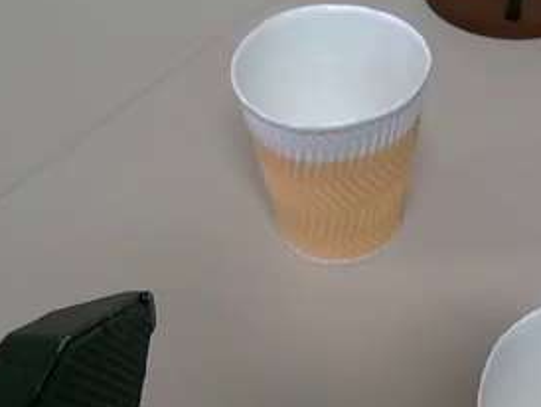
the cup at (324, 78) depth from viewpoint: 0.308 meters
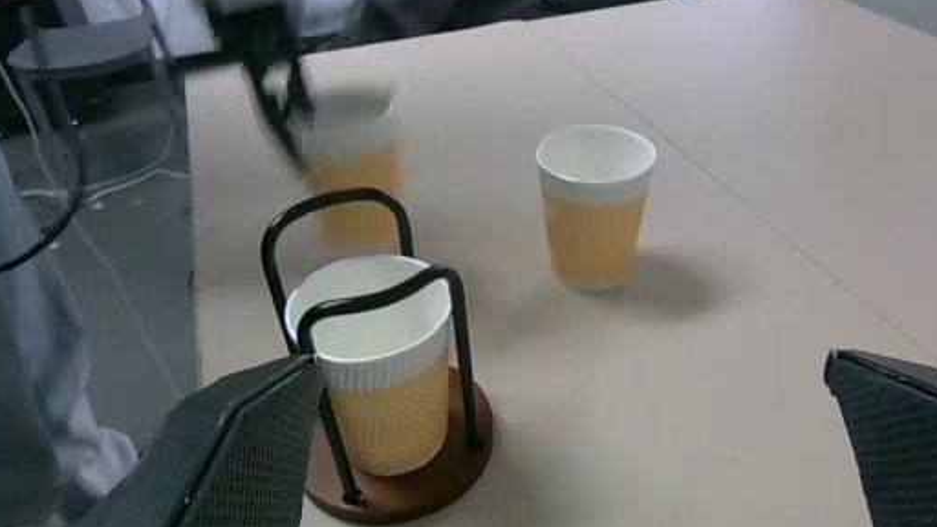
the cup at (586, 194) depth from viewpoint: 0.405 meters
